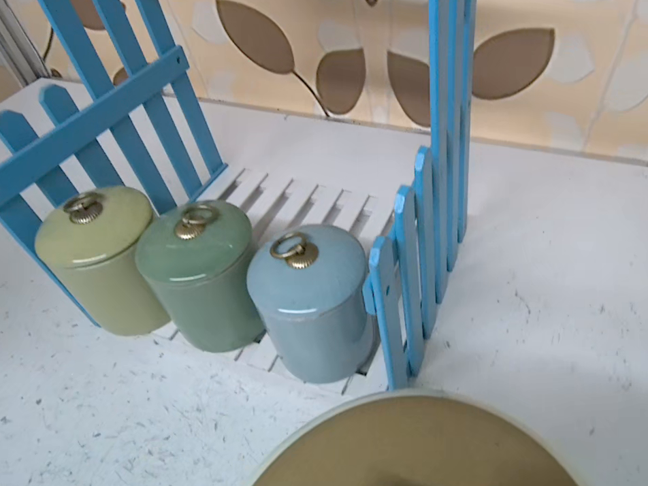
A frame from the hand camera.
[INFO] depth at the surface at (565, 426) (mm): 310
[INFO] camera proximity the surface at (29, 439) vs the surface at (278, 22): surface at (29, 439)
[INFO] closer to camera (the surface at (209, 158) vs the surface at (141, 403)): surface at (141, 403)
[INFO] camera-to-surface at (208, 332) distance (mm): 372
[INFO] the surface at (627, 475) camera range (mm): 278
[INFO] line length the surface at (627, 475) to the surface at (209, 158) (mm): 489
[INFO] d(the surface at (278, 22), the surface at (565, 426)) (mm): 547
